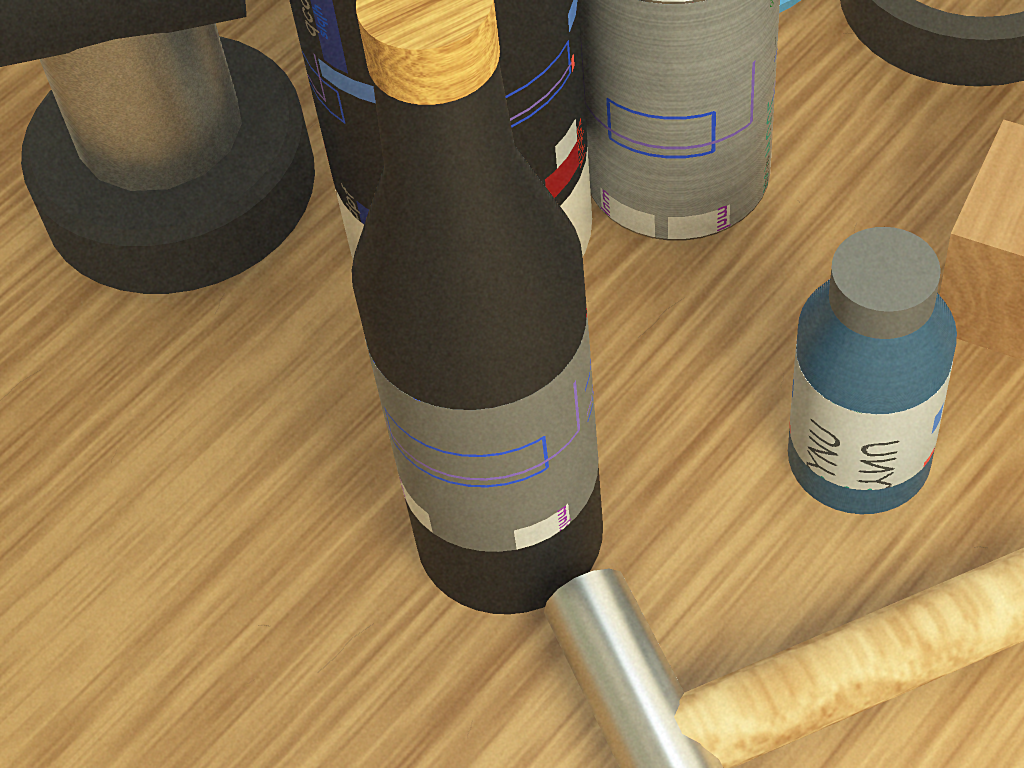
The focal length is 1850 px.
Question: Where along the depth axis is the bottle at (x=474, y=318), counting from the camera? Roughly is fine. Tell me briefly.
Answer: 45 cm from the camera.

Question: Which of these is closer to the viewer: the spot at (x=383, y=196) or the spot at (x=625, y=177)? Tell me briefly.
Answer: The spot at (x=383, y=196) is closer.

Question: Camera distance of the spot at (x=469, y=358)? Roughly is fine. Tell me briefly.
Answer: It's 46 cm away.

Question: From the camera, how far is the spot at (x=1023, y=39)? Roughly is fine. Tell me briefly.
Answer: The depth is 66 cm.

